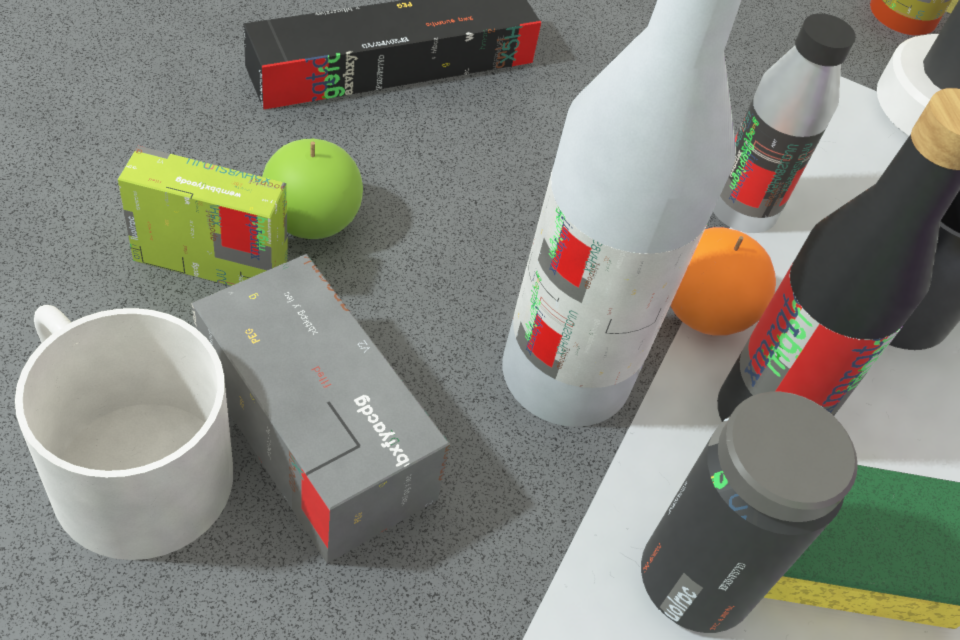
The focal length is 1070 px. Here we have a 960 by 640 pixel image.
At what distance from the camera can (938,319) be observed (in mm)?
635

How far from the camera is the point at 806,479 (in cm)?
43.1

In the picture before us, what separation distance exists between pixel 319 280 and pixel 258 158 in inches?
6.39

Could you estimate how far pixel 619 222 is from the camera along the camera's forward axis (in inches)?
18.25

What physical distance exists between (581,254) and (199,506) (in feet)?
0.706

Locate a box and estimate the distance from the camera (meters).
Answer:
(202, 217), 0.578 meters

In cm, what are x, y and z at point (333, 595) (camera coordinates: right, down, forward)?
(-7.1, 13.4, 52.0)

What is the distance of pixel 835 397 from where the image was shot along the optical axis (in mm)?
551

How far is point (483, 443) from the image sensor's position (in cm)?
58.2

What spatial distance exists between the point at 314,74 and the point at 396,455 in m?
0.309

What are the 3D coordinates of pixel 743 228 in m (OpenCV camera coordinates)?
(0.172, -0.060, 0.698)

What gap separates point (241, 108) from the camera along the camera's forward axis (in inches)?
27.92

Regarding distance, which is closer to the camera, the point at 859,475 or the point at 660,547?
the point at 660,547

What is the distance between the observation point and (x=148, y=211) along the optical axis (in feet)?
1.916

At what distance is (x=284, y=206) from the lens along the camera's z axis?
1.944ft

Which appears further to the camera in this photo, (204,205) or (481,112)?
(481,112)

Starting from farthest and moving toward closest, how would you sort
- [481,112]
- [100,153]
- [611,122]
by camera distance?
[481,112], [100,153], [611,122]

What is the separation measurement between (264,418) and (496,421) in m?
0.137
